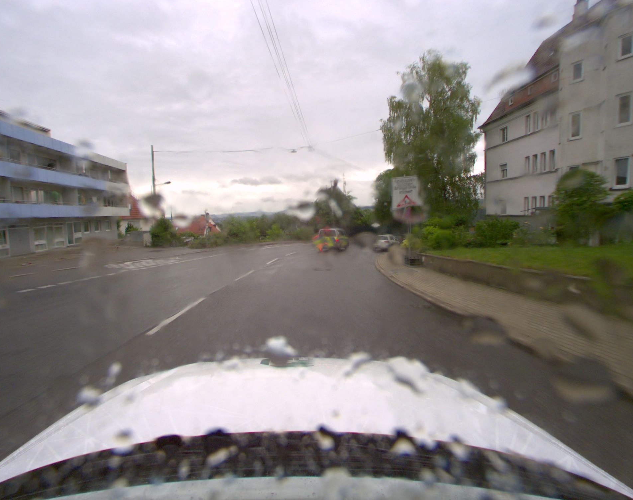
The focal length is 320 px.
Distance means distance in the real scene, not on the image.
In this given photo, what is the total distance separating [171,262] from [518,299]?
16.0 m

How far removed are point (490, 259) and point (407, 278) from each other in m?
2.62

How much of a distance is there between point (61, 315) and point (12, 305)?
2.11m

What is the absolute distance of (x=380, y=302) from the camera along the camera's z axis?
772 cm

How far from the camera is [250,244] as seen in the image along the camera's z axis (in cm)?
3296

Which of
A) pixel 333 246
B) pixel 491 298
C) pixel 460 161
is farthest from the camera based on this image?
pixel 460 161

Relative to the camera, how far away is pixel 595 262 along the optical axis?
670 centimetres

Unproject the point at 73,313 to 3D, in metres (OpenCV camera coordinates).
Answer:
(-4.98, 1.28, 6.12)

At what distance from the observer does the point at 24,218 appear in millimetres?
20878

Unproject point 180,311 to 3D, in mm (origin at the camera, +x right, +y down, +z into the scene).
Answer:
(-2798, 1243, 6342)

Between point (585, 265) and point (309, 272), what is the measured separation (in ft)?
28.8

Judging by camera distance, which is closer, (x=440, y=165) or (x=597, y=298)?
(x=597, y=298)

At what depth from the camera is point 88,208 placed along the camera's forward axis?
95.3 feet

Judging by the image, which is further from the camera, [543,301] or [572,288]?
[543,301]

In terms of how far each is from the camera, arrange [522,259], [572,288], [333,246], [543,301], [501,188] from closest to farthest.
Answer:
[572,288] < [543,301] < [522,259] < [333,246] < [501,188]

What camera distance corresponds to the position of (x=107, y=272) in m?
12.8

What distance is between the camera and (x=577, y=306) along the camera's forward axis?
6.16 m

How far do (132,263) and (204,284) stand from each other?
30.8 feet

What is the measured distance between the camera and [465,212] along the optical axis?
31135mm

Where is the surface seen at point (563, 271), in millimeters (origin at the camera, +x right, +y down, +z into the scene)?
(4605, 392, 6660)

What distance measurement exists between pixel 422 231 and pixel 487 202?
41.5ft

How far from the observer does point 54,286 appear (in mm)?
9358

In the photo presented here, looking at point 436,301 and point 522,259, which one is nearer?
point 436,301
